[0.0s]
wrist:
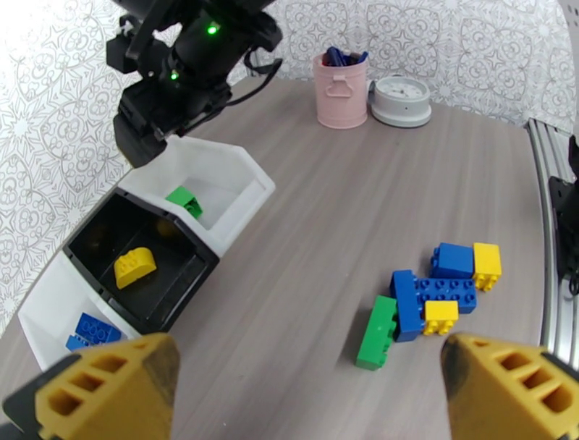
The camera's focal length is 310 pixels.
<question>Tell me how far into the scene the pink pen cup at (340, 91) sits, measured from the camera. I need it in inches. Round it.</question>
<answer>About 18 in</answer>
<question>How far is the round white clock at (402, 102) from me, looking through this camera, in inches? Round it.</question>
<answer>About 18 in</answer>
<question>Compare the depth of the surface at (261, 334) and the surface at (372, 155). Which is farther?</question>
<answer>The surface at (372, 155)</answer>
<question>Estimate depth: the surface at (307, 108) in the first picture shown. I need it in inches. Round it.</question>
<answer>About 22 in</answer>
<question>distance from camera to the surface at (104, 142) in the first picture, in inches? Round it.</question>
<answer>About 19 in</answer>
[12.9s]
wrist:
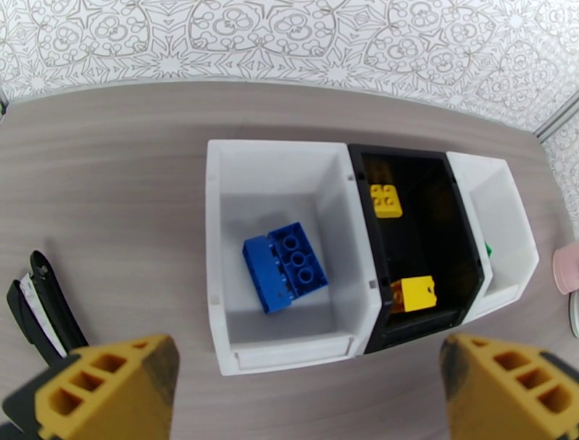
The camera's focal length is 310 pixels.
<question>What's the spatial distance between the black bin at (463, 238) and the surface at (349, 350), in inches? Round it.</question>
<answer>About 6 in</answer>
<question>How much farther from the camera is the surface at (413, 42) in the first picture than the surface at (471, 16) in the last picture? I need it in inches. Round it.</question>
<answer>9 in</answer>
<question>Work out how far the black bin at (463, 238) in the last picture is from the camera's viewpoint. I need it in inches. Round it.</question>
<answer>About 10 in</answer>
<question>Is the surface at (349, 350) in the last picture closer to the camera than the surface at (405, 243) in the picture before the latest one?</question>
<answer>Yep</answer>
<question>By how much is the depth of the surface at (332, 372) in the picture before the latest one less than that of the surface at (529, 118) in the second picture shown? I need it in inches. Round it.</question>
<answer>11 in</answer>
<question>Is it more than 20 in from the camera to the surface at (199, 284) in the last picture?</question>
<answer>Nope</answer>
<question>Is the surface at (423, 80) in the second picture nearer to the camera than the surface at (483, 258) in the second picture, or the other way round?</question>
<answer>The surface at (483, 258) in the second picture</answer>
